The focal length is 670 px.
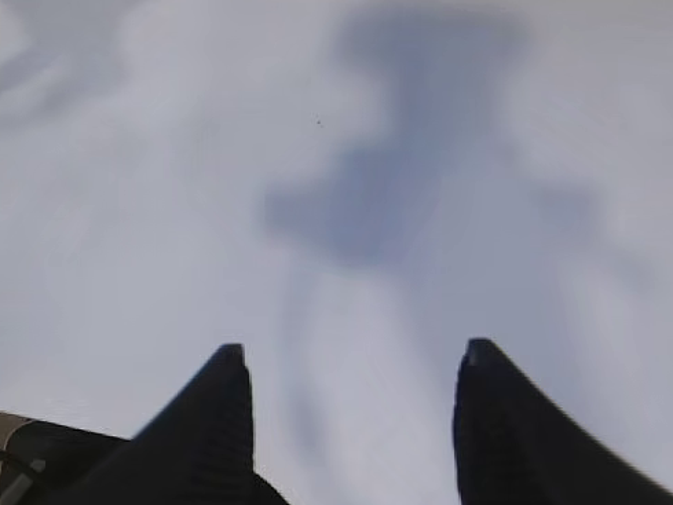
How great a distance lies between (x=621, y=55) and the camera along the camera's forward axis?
34.5 cm

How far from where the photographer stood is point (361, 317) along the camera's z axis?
0.345 m

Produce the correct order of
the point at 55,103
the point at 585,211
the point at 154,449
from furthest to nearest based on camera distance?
the point at 55,103
the point at 585,211
the point at 154,449

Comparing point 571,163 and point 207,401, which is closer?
point 207,401

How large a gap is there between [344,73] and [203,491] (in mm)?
300

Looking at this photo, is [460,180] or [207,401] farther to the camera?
[460,180]

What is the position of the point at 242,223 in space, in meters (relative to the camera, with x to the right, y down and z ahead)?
(-0.049, -0.015, 0.357)

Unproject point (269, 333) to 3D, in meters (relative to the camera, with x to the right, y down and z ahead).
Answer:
(-0.034, 0.041, 0.349)

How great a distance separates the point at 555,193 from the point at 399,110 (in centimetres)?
9.1

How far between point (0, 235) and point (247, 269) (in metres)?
0.135

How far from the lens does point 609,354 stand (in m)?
0.331

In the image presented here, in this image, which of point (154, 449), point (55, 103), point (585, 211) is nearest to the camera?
point (154, 449)

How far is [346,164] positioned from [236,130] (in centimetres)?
6.3

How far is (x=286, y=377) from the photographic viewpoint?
1.135 ft

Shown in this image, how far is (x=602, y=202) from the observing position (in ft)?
1.111

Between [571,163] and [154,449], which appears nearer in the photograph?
[154,449]

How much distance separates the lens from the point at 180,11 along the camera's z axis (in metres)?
0.372

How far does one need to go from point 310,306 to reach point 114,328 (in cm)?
10.3

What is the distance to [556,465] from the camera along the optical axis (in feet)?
0.262

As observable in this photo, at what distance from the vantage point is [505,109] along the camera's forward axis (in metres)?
0.348

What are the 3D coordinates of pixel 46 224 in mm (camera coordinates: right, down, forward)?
(-155, -15, 367)

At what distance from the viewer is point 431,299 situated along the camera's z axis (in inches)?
13.48

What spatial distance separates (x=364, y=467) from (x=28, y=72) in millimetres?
278
